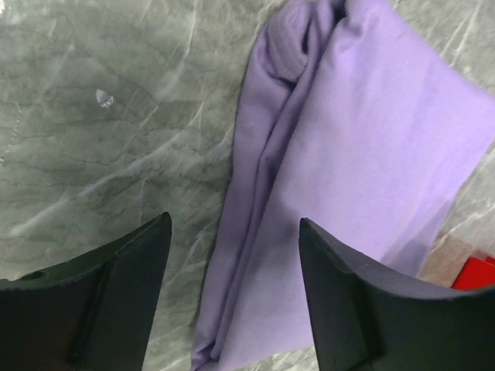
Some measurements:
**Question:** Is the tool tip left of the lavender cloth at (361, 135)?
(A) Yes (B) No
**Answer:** A

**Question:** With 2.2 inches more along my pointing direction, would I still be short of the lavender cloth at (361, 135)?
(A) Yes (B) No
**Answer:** B

